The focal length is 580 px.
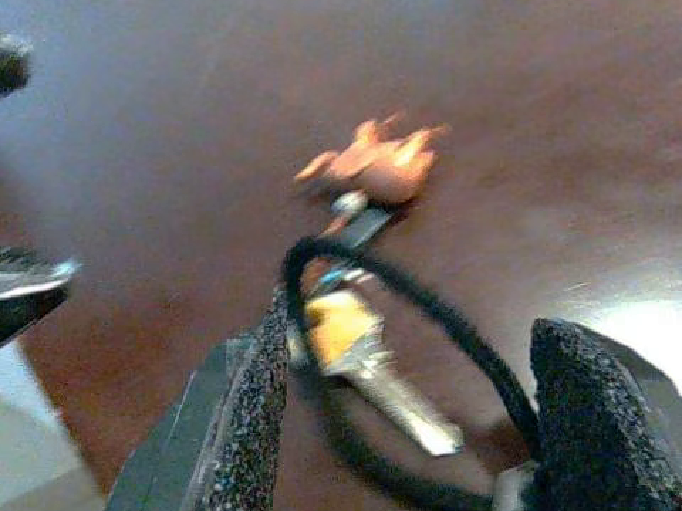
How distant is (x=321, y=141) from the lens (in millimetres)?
204

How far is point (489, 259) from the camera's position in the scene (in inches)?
5.98

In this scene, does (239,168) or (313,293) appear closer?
(313,293)

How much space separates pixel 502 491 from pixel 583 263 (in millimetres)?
65

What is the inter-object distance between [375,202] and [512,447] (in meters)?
0.079

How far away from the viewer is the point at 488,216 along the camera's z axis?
163mm

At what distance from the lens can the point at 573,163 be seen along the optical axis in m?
0.170

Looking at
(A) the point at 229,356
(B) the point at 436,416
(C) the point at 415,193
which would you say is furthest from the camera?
(C) the point at 415,193

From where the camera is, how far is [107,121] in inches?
9.61

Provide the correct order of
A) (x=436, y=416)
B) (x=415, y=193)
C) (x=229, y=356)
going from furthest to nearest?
1. (x=415, y=193)
2. (x=436, y=416)
3. (x=229, y=356)

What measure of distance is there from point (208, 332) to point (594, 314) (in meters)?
0.096

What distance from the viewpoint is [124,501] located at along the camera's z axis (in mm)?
68

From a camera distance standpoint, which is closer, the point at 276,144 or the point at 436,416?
the point at 436,416

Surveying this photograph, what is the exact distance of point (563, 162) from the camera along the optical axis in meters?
0.172

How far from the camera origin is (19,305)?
0.346ft

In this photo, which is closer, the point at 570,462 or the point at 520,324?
the point at 570,462

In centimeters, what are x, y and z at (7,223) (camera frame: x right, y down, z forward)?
(-11.4, -1.1, 20.3)

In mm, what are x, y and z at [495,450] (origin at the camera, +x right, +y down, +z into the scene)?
(32, 40, 116)

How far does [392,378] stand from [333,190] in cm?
6.8

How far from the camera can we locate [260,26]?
27.3 cm

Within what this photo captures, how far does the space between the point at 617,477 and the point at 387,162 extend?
0.109 m

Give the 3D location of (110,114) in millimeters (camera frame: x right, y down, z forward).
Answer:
(-97, -59, 247)

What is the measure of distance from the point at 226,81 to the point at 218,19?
0.203 feet
